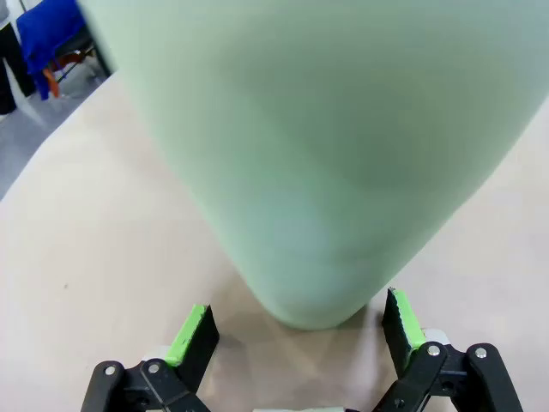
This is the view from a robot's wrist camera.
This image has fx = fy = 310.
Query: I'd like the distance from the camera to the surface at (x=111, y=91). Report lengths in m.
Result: 0.272
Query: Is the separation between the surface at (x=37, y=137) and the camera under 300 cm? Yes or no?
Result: Yes.
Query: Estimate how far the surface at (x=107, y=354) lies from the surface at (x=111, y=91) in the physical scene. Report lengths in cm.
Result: 25.1
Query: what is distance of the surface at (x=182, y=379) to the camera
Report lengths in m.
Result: 0.092
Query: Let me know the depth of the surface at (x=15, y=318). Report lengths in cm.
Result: 15.2
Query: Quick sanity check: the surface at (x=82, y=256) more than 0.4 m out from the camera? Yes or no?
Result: No.
